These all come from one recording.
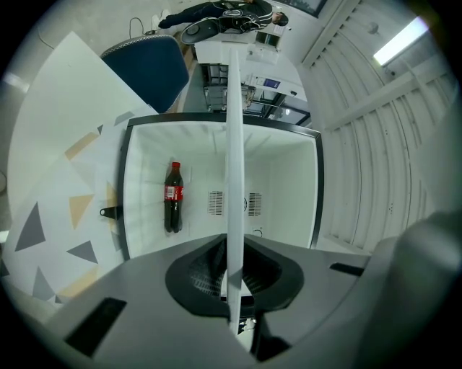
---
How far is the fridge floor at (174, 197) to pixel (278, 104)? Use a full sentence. The Euclidean distance from the fridge floor at (174, 197) to pixel (278, 104) measures 484.5 centimeters.
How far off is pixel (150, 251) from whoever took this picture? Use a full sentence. From the viewpoint of this photo, pixel (150, 251) is 23.6 centimeters away.
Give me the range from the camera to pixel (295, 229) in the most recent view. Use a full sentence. The estimated depth of pixel (295, 229) in the most recent view from the camera is 24.3 centimeters.
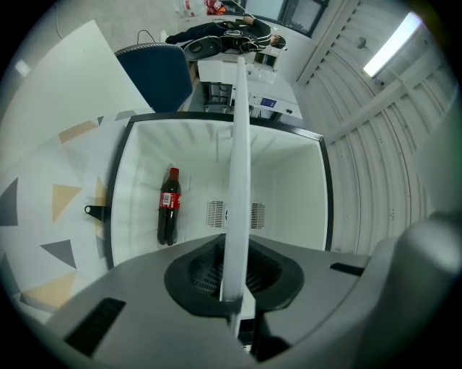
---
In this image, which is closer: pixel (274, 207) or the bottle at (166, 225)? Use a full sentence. Depth-wise, of pixel (274, 207) and the bottle at (166, 225), the nearer is the bottle at (166, 225).
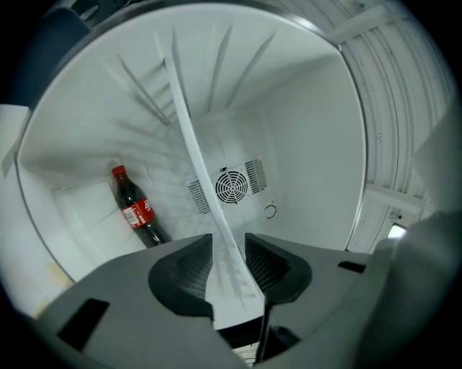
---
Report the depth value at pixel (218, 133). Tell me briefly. Pixel (218, 133) lies at roughly 22.8 centimeters from the camera.
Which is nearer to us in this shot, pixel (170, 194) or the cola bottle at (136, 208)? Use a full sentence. Looking at pixel (170, 194) and the cola bottle at (136, 208), what sits nearer the lens is the cola bottle at (136, 208).
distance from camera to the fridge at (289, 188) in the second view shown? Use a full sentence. The depth of the fridge at (289, 188) in the second view shown is 28.8 centimeters.
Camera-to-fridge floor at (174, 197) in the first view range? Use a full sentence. The fridge floor at (174, 197) in the first view lies at roughly 31.7 centimeters from the camera.
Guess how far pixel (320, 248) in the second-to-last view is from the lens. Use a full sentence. The distance between the lens and pixel (320, 248) in the second-to-last view is 16.1 centimeters.
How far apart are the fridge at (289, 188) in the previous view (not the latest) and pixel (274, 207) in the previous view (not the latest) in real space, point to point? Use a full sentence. A straight line from the fridge at (289, 188) in the previous view (not the latest) to pixel (274, 207) in the previous view (not the latest) would be 10.0 centimeters long.
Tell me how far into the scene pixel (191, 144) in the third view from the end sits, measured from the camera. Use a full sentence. Measured from the camera, pixel (191, 144) in the third view from the end is 27.6 centimeters away.
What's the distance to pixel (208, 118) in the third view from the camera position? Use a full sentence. Measured from the camera, pixel (208, 118) in the third view is 21.2 centimeters away.
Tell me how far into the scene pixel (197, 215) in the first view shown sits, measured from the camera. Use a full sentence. Pixel (197, 215) in the first view shown lies at roughly 37.7 centimeters from the camera.
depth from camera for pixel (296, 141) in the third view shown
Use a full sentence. As far as I can tell, pixel (296, 141) in the third view shown is 18.0 centimeters from the camera.
